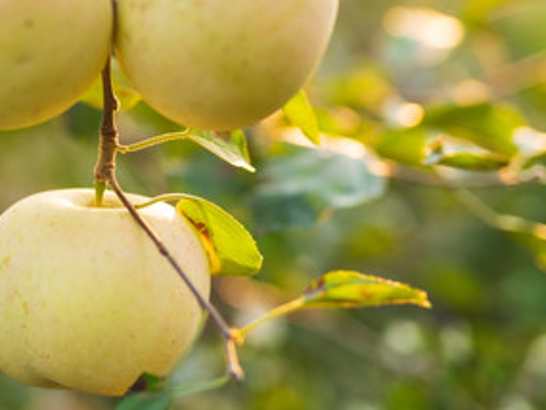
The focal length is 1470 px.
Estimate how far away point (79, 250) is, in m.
0.460
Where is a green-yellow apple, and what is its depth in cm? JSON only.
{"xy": [228, 6], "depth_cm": 40.6}
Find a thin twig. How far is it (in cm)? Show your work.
Position in the image: (188, 282)
Edges: (112, 175), (242, 378)
Span in the image = sqrt((242 - 112)^2 + (378 - 175)^2) = 241 px
Actual span: about 7.0 cm
Distance from the camera = focal length * actual span / span in the image = 1470 * 7.0 / 241 = 42.7 cm
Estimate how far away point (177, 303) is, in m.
0.466
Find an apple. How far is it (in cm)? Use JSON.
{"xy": [0, 2], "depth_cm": 40.0}
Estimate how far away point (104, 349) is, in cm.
45.7
